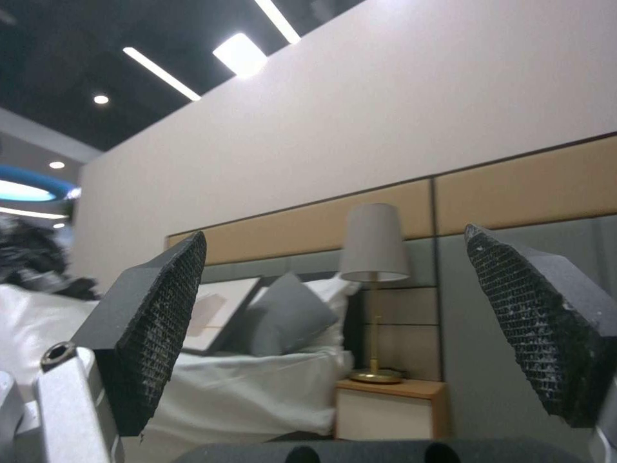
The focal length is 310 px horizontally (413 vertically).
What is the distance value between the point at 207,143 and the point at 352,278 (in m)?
1.690

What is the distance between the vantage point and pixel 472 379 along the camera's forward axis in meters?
1.182

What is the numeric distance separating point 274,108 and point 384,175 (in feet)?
3.084

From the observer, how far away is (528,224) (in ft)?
3.968

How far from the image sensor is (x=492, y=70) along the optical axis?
1437 mm

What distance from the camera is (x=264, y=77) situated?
2304 mm

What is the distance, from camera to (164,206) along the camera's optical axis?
2.677m

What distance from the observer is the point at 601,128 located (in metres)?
1.173

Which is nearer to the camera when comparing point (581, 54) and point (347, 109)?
point (581, 54)

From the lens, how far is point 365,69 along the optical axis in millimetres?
1830

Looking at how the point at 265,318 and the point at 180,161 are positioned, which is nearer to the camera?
the point at 265,318

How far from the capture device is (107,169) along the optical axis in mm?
3400

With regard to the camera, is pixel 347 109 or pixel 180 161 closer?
pixel 347 109

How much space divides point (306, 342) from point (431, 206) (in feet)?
2.392

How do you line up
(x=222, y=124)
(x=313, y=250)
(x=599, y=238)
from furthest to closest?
1. (x=222, y=124)
2. (x=313, y=250)
3. (x=599, y=238)

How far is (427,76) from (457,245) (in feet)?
2.332

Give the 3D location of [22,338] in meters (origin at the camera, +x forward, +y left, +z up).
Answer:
(0.519, 0.476, -0.134)

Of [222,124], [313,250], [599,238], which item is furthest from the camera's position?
[222,124]

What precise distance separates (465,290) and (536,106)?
0.666m

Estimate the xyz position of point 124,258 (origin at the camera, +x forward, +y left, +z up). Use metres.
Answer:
(2.858, 1.688, -0.185)

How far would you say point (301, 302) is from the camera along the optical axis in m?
1.264

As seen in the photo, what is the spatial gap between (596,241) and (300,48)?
5.888 ft

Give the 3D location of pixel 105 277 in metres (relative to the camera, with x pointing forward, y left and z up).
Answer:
(2.991, 1.948, -0.333)
